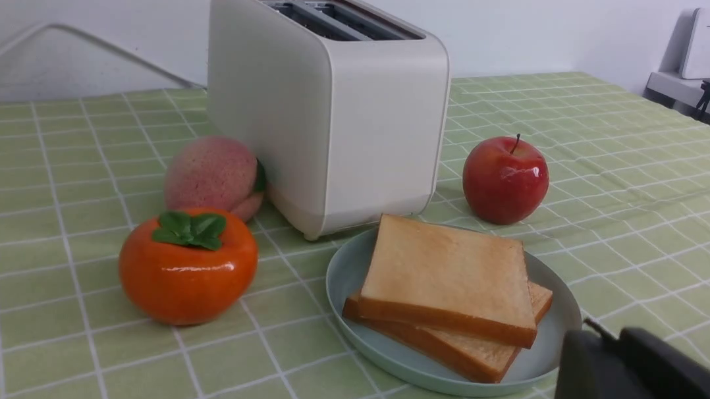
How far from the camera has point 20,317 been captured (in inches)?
14.57

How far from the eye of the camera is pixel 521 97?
0.920 m

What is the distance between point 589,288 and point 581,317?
0.069 m

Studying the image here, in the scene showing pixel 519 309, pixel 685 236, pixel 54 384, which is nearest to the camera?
pixel 54 384

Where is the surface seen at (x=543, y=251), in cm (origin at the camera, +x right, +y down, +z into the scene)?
(16.5, 4.5, 51.5)

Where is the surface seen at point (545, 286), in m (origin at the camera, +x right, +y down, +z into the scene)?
(0.146, 0.067, 0.448)

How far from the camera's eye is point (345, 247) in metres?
0.434

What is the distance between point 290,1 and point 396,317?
31.0cm

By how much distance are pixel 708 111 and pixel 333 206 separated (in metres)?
1.006

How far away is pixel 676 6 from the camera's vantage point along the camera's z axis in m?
1.154

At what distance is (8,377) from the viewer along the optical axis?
0.327 metres

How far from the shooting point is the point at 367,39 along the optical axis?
0.462 m

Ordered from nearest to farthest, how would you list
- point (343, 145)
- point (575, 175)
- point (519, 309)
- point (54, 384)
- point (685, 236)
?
point (54, 384) < point (519, 309) < point (343, 145) < point (685, 236) < point (575, 175)

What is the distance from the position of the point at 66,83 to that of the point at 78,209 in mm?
283

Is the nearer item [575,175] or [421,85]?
[421,85]

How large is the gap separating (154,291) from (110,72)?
469 millimetres

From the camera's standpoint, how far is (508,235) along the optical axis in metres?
0.531

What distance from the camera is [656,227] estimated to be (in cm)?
58.2

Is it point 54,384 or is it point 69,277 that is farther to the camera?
point 69,277

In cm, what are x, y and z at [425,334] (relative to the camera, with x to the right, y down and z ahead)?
(4.4, 8.4, 36.4)

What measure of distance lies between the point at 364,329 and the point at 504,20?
74.2 cm

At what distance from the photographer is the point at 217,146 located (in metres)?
0.460

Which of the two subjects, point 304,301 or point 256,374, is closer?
point 256,374
